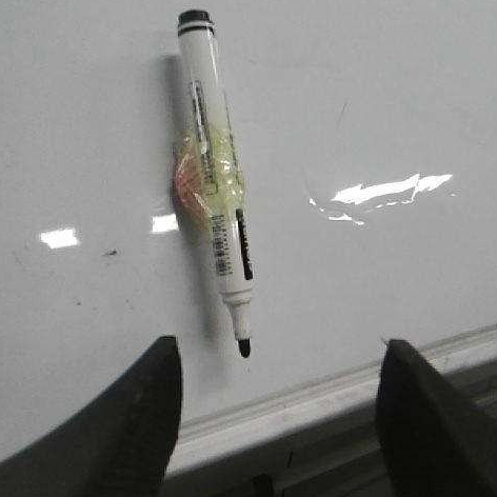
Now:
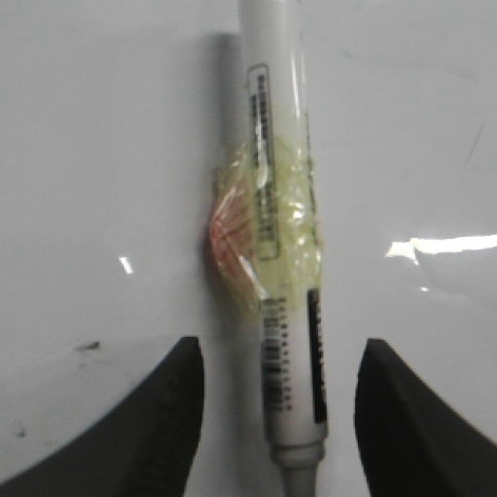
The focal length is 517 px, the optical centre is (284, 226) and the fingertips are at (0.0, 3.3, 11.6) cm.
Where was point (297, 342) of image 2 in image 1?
[232, 238]
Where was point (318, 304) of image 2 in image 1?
[242, 217]
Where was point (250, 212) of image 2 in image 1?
[198, 168]
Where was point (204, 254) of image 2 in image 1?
[173, 195]
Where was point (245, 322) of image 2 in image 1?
[202, 235]
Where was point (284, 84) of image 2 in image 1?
[211, 91]
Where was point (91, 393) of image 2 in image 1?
[115, 279]
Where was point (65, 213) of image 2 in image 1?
[84, 176]
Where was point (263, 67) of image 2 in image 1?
[198, 82]
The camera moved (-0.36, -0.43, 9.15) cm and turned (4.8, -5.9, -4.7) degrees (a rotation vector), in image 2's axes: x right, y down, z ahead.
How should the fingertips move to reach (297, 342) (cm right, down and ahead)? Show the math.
In image 1: (232, 238)
Lens distortion: small
With the camera's turn undone = (232, 238) rotated by (-4.8, 5.9, 4.7) degrees = (283, 279)
Parallax in y = 279 - 342 = -63 px
Pixels from centre = 279 - 226 = 53 px
Depth = (focal length · move down - pixels from centre · move ahead) / parallax = (517 · (-0.43) - 53 · 9.15) / (-63) = (-222.31 - 484.95) / (-63) = -707.26 / (-63) = 11.2 cm
Right of the camera = (x - centre x) · depth / focal length = (297 - 284) · 11.2 / 517 = 0.3 cm
Down from the camera = (y - centre y) · depth / focal length = (342 - 226) · 11.2 / 517 = 2.5 cm
Offset = (right, down, depth) - fingertips = (0.3, 2.5, 11.2) - (0.0, 3.3, 11.6) = (0.3, -0.8, -0.4) cm
Between the fingers? yes
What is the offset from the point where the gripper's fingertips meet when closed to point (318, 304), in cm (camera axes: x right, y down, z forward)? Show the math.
In image 1: (242, 217)
Lens distortion: small
With the camera's turn undone = (242, 217) rotated by (-4.8, 5.9, 4.7) degrees = (294, 259)
Parallax in y = 259 - 304 = -45 px
Pixels from centre = 259 - 226 = 33 px
Depth = (focal length · move down - pixels from centre · move ahead) / parallax = (517 · (-0.43) - 33 · 9.15) / (-45) = (-222.31 - 301.95) / (-45) = -524.26 / (-45) = 11.7 cm
Right of the camera = (x - centre x) · depth / focal length = (318 - 284) · 11.7 / 517 = 0.8 cm
Down from the camera = (y - centre y) · depth / focal length = (304 - 226) · 11.7 / 517 = 1.8 cm
Offset = (right, down, depth) - fingertips = (0.8, 1.8, 11.7) - (0.0, 3.3, 11.6) = (0.8, -1.5, 0.1) cm
Between the fingers? maybe
